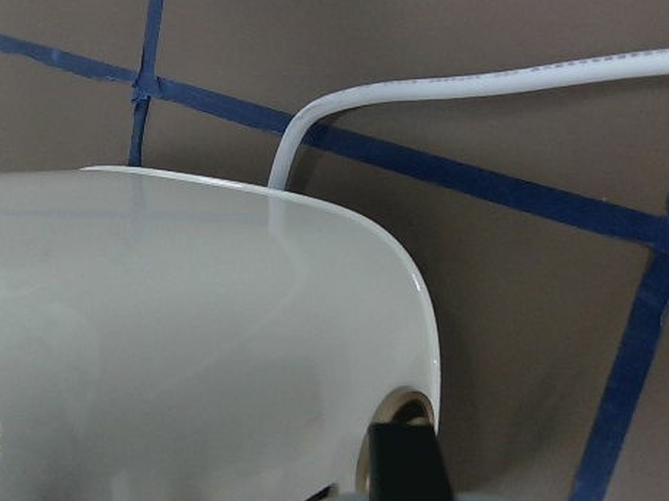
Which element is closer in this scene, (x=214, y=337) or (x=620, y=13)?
(x=214, y=337)

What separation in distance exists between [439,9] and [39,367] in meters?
0.17

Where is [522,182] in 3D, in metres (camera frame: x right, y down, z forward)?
(0.061, -0.022, 0.216)

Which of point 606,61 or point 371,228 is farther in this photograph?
point 371,228

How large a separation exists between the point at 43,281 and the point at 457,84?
0.14 metres

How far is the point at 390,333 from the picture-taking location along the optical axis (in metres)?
0.20

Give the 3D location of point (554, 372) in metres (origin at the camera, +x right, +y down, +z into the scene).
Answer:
(0.071, 0.040, 0.218)

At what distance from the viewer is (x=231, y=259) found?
17.9 cm

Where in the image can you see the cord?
(538, 72)

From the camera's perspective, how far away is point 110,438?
13.5cm

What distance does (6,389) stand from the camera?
0.419ft

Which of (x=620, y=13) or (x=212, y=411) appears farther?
(x=620, y=13)

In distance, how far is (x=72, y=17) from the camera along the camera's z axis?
352 millimetres

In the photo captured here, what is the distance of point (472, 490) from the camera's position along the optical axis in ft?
0.79

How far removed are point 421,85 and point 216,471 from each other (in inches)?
5.61

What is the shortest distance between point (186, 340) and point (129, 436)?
0.03 metres

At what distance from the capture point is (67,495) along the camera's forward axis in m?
0.13

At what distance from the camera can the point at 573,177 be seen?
206 mm
